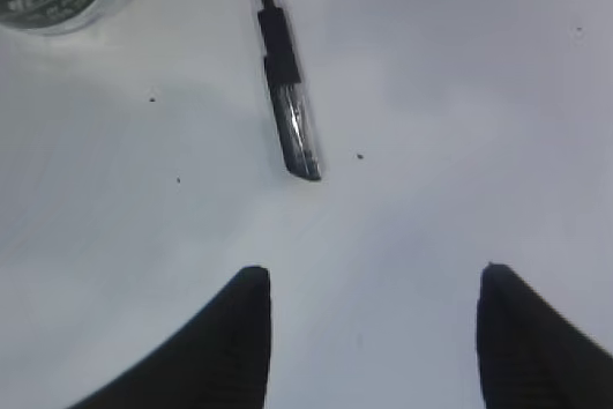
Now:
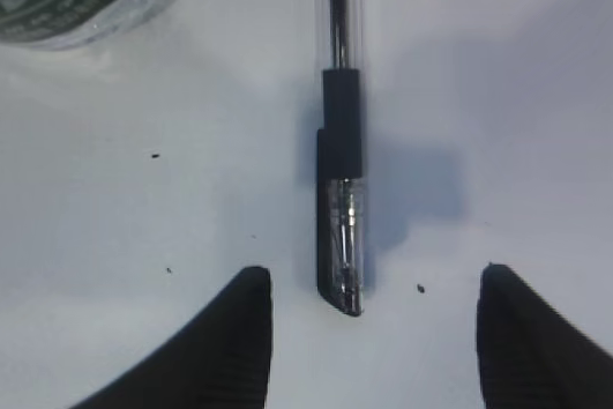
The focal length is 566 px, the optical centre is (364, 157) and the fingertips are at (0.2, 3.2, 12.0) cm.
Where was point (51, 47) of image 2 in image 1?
[67, 29]
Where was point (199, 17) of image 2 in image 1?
out of view
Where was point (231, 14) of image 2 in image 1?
out of view
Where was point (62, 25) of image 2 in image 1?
[79, 6]
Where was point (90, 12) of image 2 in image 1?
out of view
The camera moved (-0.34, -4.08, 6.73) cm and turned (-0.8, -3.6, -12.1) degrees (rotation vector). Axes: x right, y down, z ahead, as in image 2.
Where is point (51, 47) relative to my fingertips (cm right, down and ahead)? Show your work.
Same point in image 1: (67, 29)
Lens distortion: small
Without the rotation = (67, 29) rotated by (0.8, 3.6, 12.1) degrees = (143, -30)
Shift in x = 143 − 51 = 92 px
Pixels from centre = 143 − 364 = -221 px
Depth = (focal length × move right − pixels from centre × move ahead) / shift = (566 × (-0.34) − (-221) × 6.73) / 92 = (-192.44 − (-1487.33)) / 92 = 1294.89 / 92 = 14.1 cm
Right of the camera = (x − centre x) × depth / focal length = (51 − 364) × 14.1 / 566 = -7.8 cm
Down from the camera = (y − centre y) × depth / focal length = (47 − 157) × 14.1 / 566 = -2.7 cm
From the fingertips = (right, down, depth) − fingertips = (-7.8, -2.7, 14.1) − (0.2, 3.2, 12.0) = (-8.0, -5.9, 2.1) cm
Would the fingertips close on that exact spot? no
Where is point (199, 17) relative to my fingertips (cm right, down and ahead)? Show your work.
Same point in image 1: out of view, so can't triangulate
Estimated depth ≈ 15.5 cm
Right of the camera = (x − centre x) × depth / focal length = (199 − 364) × 15.5 / 566 = -4.5 cm
Down from the camera = (y − centre y) × depth / focal length = (17 − 157) × 15.5 / 566 = -3.8 cm
From the fingertips = (right, down, depth) − fingertips = (-4.5, -3.8, 15.5) − (0.2, 3.2, 12.0) = (-4.7, -7.0, 3.5) cm
Would the fingertips close on that exact spot? no
